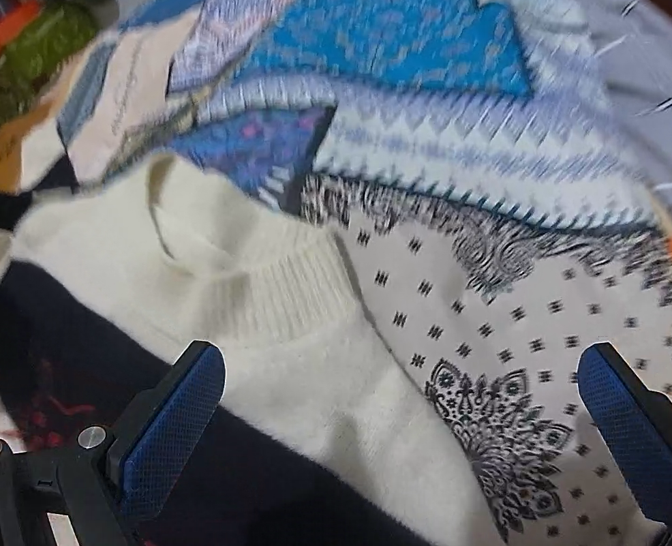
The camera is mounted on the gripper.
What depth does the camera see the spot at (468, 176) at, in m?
0.245 m
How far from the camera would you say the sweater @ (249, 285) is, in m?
0.197 m
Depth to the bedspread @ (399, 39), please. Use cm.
33.8 cm
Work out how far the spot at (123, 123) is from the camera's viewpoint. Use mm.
515 mm
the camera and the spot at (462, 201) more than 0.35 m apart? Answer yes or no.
no
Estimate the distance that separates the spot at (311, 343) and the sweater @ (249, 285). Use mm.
40 mm
